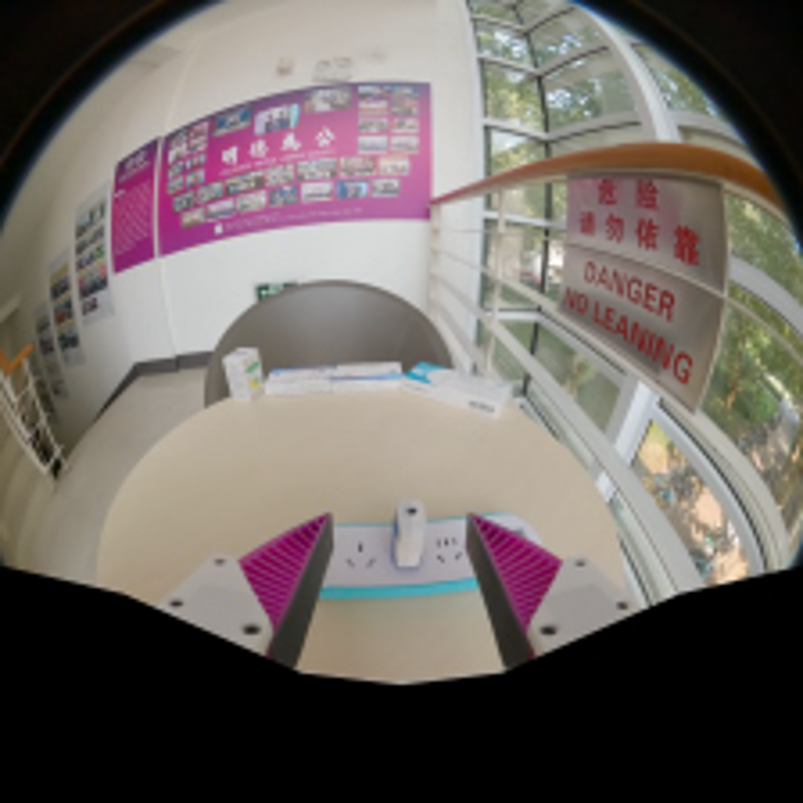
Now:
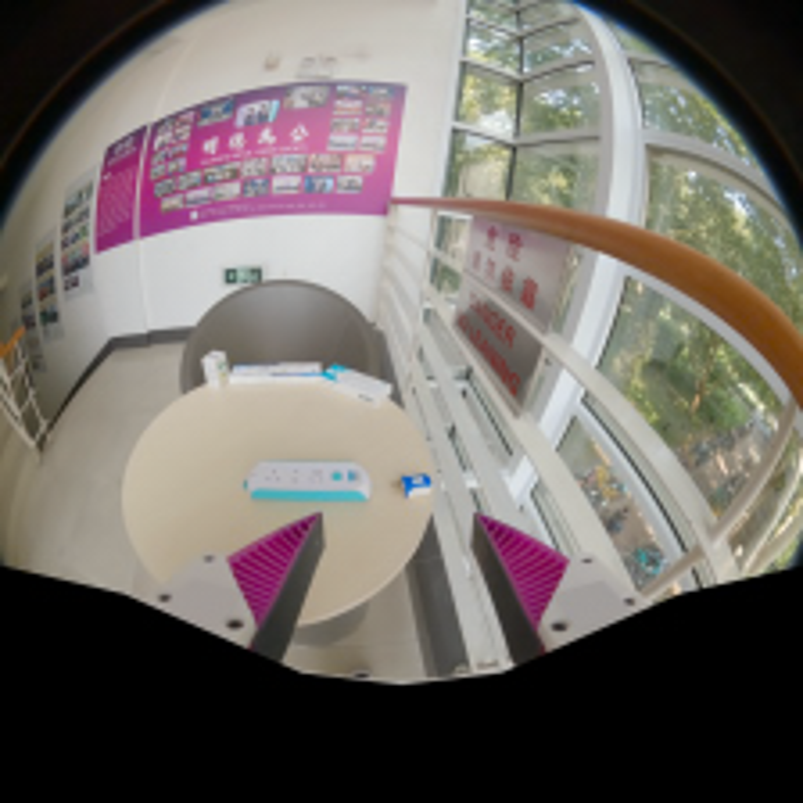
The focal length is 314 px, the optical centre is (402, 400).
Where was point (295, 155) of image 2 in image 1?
[324, 160]
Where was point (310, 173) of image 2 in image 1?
[341, 178]
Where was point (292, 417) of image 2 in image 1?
[370, 439]
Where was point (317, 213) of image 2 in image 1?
[353, 220]
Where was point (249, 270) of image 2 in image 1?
[283, 285]
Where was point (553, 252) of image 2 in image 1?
[707, 193]
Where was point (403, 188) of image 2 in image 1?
[443, 187]
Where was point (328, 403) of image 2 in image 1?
[422, 415]
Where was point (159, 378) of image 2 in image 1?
[189, 404]
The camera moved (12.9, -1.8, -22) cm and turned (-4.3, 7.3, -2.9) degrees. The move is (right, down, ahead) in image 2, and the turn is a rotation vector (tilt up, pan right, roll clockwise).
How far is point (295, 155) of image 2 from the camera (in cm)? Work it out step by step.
Match in image 1: (324, 160)
Lens distortion: too large to triangulate
Estimated depth: about 162.7 cm
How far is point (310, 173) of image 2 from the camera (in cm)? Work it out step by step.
Match in image 1: (341, 178)
Lens distortion: too large to triangulate
Estimated depth: about 174.8 cm
